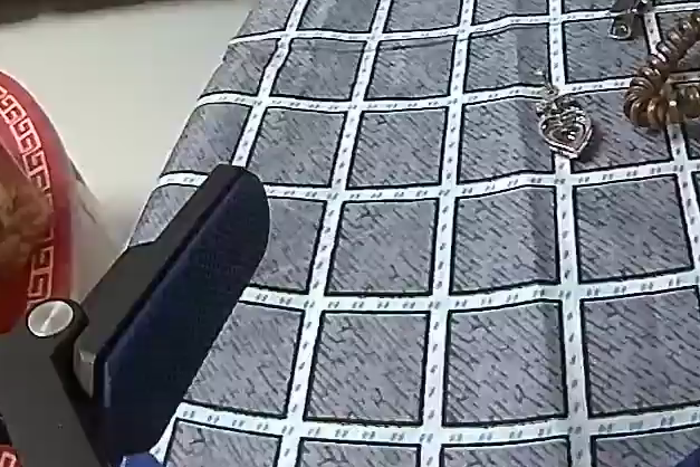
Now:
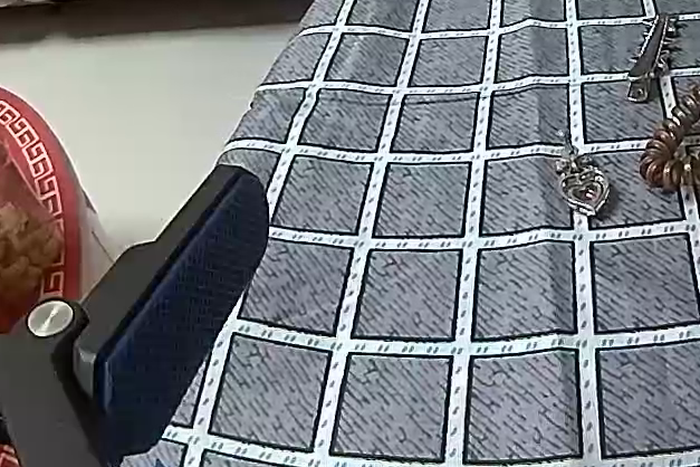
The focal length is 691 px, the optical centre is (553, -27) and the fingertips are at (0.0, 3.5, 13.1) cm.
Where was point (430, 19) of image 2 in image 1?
out of view
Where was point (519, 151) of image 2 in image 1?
[498, 93]
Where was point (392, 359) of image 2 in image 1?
[367, 316]
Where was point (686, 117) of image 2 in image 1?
[671, 53]
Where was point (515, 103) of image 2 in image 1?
[493, 44]
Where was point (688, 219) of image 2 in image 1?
[676, 159]
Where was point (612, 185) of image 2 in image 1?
[595, 126]
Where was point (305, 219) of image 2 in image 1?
[277, 172]
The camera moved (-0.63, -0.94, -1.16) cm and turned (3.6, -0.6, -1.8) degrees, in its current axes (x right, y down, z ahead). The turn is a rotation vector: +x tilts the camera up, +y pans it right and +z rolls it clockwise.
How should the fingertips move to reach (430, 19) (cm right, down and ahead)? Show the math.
Match in image 1: out of view, so can't triangulate
Estimated depth ~ 35.1 cm
Right of the camera = (x - centre x) * depth / focal length = (430 - 553) * 35.1 / 691 = -6.2 cm
Down from the camera = (y - centre y) * depth / focal length = (19 - (-27)) * 35.1 / 691 = 2.3 cm
From the fingertips = (right, down, depth) - fingertips = (-6.2, 2.3, 35.1) - (0.0, 3.5, 13.1) = (-6.2, -1.2, 22.0) cm
Between the fingers? no
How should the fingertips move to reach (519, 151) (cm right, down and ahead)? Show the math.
Match in image 1: (498, 93)
Lens distortion: small
Corrected for the turn = (498, 93) rotated by (-3.6, 0.6, 1.8) degrees = (500, 136)
Disparity in x = 500 - 519 = -19 px
Pixels from centre = 500 - 553 = -53 px
Depth = (focal length * move right - pixels from centre * move ahead) / disparity = (691 * (-0.63) - (-53) * (-1.16)) / (-19) = (-435.33 - 61.48) / (-19) = -496.81 / (-19) = 26.1 cm
Right of the camera ~ -1.3 cm
Down from the camera ~ 6.9 cm
From the fingertips = (right, down, depth) - fingertips = (-1.3, 6.9, 26.1) - (0.0, 3.5, 13.1) = (-1.3, 3.4, 13.0) cm
Between the fingers? no
